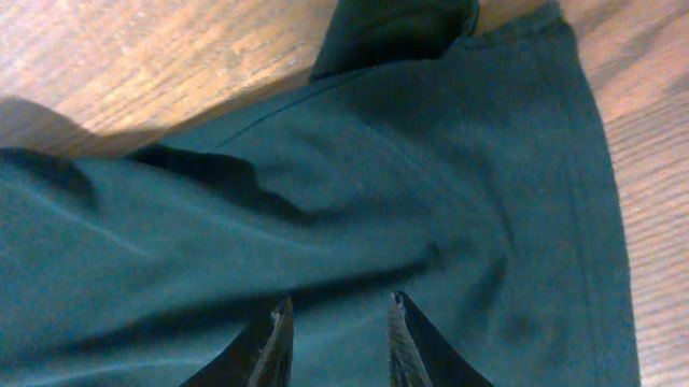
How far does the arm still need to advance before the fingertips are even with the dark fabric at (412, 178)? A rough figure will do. ~3 inches
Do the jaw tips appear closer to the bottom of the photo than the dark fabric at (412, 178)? yes
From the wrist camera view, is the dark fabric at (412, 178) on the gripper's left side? no
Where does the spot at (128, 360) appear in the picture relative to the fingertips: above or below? below
